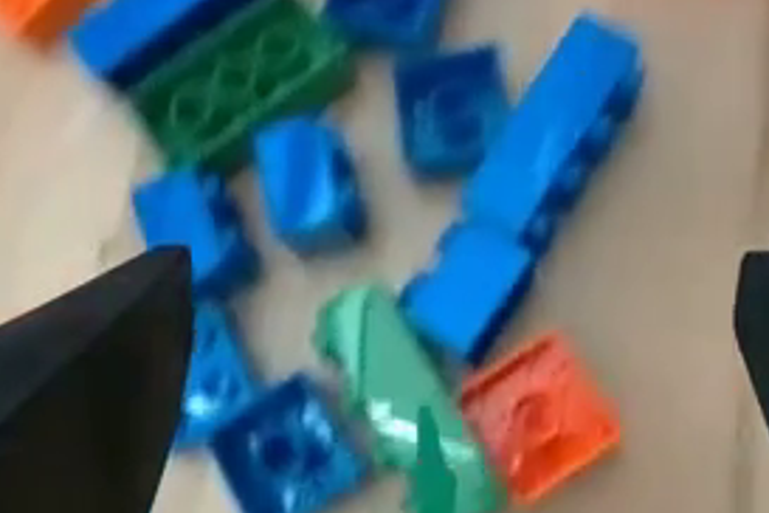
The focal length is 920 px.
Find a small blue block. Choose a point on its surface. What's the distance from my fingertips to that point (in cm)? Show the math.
Where the fingertips would meet: at (463, 307), depth ~ 11.0 cm
Small blue block: at (449, 83), depth ~ 26.7 cm
Ahead = object depth - fingertip depth = 26.7 - 11.0 = 15.7 cm
Right of the fingertips ~ 1.0 cm
Down from the fingertips ~ -3.8 cm
Straight-line distance = sqrt(ahead**2 + right**2 + down**2) = sqrt(15.7**2 + 1.0**2 + (-3.8)**2) = 16.2 cm
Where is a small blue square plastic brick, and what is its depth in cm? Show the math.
Position in the image: (294, 466)
Edge pixels: (232, 489), (340, 422)
Apparent span = sqrt((340 - 232)**2 + (489 - 422)**2) = 127 px
Real span ~ 3.3 cm
Depth = focal length * real span / apparent span = 920 * 3.3 / 127 = 23.9 cm
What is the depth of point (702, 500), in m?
0.24
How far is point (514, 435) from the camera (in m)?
0.23
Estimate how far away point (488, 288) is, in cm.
23.1
